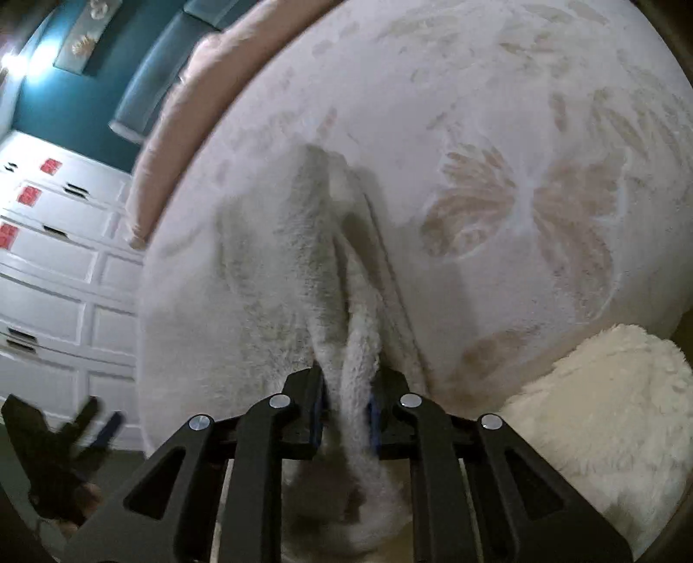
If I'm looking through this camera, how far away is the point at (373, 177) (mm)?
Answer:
182 mm
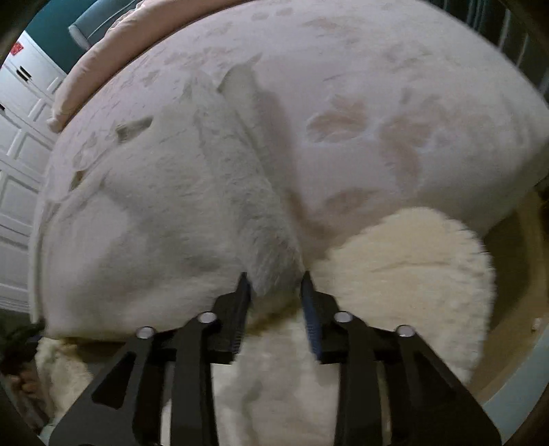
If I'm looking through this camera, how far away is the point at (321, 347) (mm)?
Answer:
67 mm
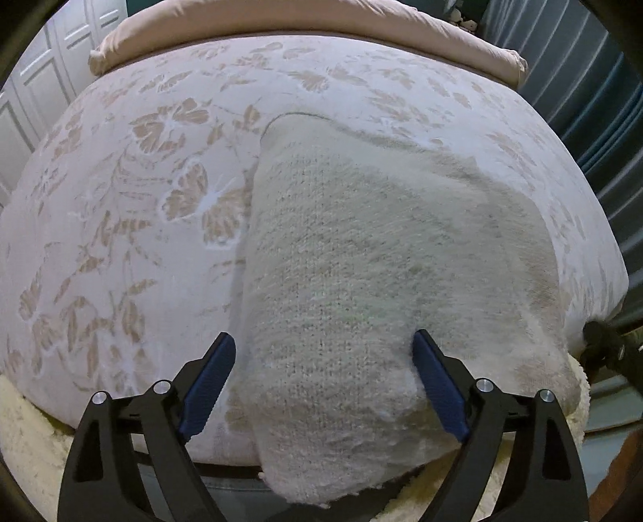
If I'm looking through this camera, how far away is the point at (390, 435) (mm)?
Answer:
82 mm
